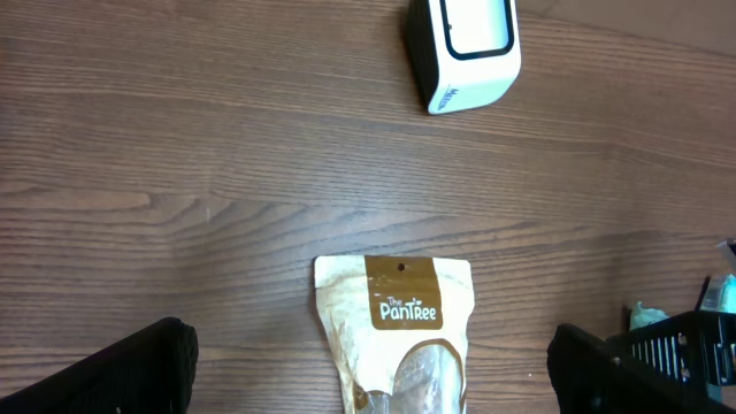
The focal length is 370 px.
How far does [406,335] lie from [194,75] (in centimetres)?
29.7

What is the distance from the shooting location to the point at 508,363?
0.36 metres

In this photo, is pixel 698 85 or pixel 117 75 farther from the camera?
pixel 698 85

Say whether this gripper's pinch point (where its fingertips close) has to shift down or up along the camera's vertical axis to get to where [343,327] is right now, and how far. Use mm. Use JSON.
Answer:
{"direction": "down", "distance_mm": 62}

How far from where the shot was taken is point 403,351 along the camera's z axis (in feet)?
1.00

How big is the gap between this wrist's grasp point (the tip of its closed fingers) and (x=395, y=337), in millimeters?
221

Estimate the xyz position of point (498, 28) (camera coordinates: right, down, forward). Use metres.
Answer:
(0.117, -0.165, 0.340)

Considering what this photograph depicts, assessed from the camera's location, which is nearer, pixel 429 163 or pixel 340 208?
pixel 340 208

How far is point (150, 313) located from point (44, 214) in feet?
0.37

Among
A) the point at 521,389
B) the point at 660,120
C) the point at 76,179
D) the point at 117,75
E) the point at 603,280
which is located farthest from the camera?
the point at 660,120

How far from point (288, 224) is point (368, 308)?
0.10 meters

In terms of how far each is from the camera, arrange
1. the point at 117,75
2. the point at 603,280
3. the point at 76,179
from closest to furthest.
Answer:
1. the point at 76,179
2. the point at 117,75
3. the point at 603,280

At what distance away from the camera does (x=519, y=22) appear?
44.4 centimetres

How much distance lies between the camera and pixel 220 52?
0.35m

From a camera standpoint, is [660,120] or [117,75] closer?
[117,75]

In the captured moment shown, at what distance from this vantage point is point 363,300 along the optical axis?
308 millimetres

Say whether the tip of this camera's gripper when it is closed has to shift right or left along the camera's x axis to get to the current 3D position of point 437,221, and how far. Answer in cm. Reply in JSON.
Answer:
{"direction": "right", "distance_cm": 6.8}

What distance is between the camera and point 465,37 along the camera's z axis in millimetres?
331

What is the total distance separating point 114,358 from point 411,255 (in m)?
0.30

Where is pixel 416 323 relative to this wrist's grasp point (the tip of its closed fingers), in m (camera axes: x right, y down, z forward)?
(0.040, 0.063, 0.219)

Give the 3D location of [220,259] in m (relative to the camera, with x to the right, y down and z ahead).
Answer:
(-0.127, 0.043, 0.317)

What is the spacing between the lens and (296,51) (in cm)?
36.8

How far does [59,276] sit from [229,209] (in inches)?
5.30

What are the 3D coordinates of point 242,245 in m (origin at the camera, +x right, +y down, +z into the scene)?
(-0.111, 0.032, 0.323)

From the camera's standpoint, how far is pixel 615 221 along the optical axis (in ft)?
1.40

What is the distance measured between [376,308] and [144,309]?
0.19m

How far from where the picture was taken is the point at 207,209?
32.1 cm
